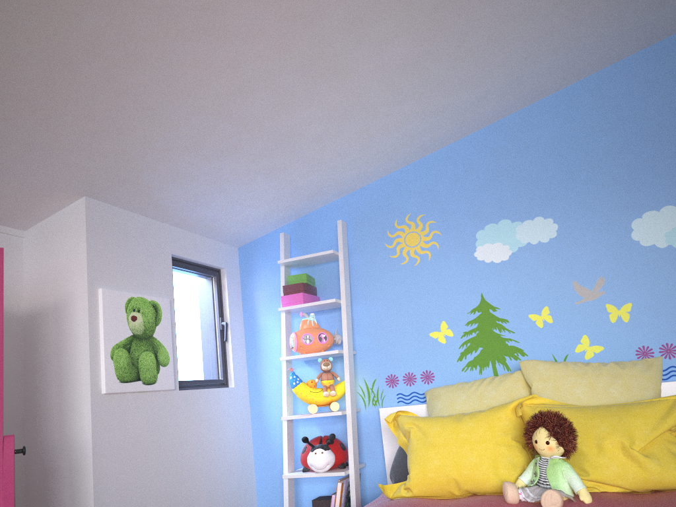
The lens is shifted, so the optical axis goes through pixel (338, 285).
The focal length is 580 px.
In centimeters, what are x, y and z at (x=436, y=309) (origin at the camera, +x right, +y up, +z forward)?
(52, -12, 308)

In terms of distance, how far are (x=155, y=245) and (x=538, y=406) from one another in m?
1.90

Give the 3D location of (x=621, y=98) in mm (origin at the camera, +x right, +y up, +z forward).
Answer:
(1385, 914, 2856)

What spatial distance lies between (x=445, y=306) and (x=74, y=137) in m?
1.90

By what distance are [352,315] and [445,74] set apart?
1364 millimetres

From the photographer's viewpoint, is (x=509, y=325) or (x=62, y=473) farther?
(x=509, y=325)

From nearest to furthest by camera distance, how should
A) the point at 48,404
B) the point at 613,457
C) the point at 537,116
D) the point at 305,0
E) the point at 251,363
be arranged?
the point at 305,0 → the point at 613,457 → the point at 48,404 → the point at 537,116 → the point at 251,363

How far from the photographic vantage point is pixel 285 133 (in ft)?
8.31

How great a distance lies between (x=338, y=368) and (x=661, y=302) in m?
1.63

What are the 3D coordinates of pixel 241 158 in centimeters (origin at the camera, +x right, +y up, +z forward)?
(-43, 57, 261)

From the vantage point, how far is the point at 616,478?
6.57 feet

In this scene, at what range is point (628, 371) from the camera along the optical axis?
246 cm

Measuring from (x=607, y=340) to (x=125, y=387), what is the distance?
7.21 feet

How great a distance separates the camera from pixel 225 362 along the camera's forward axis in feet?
11.0

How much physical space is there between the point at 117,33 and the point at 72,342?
4.21 ft

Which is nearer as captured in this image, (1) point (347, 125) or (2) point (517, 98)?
(1) point (347, 125)

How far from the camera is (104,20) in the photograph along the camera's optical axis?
1.66 m

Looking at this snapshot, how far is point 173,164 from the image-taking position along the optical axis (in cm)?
248

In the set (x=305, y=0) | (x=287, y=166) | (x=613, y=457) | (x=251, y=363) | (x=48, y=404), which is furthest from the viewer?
(x=251, y=363)

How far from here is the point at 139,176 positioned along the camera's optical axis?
248 centimetres

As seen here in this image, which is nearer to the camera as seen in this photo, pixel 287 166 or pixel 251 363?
pixel 287 166

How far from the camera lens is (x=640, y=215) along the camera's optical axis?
9.05 feet

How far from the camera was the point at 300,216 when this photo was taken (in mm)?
3442
